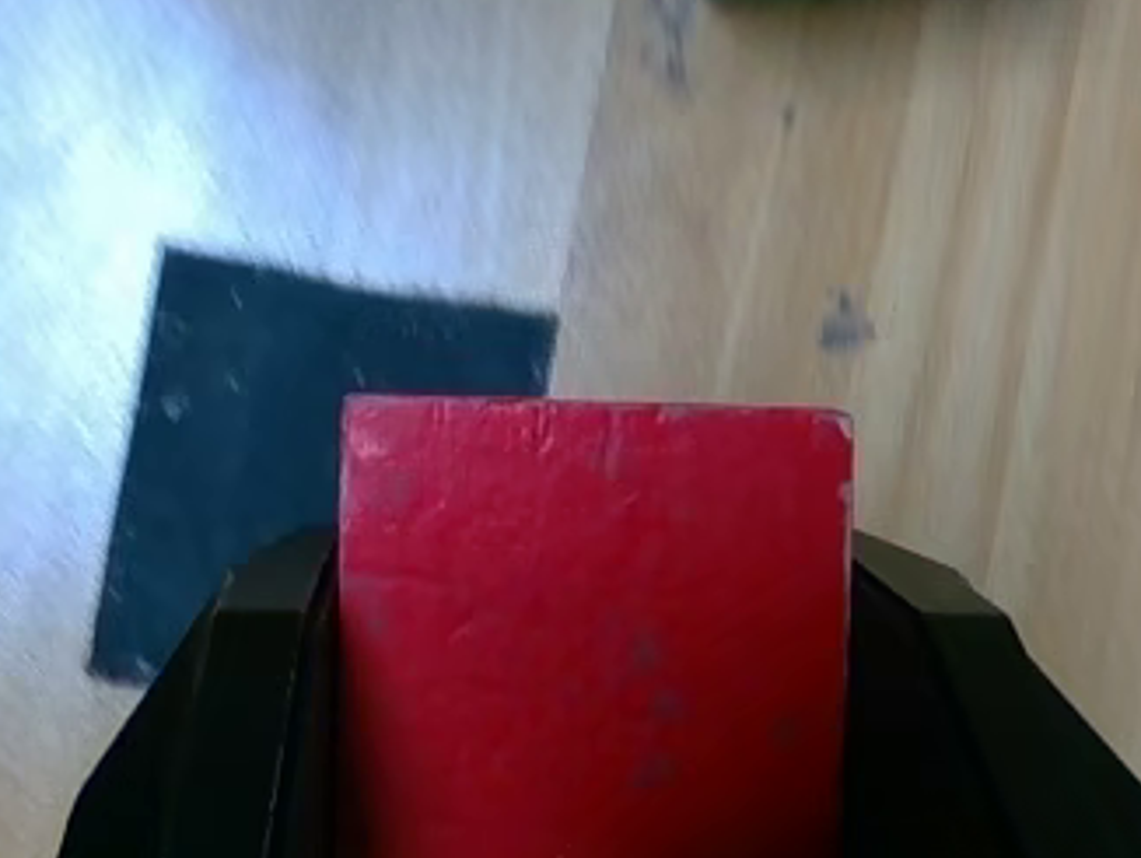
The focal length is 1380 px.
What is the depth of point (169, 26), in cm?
17.0
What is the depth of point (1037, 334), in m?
0.168
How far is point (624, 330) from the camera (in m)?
0.169
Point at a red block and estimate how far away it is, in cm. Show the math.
Pixel: (593, 593)
Opposite edges: (339, 653), (843, 658)
Span in the image = √((843 − 339)² + (658 − 653)²) = 504 px
Physical span ≈ 4.2 cm
Distance = focal length × physical span ÷ span in the image = 1380 × 4.2 ÷ 504 = 11.5 cm
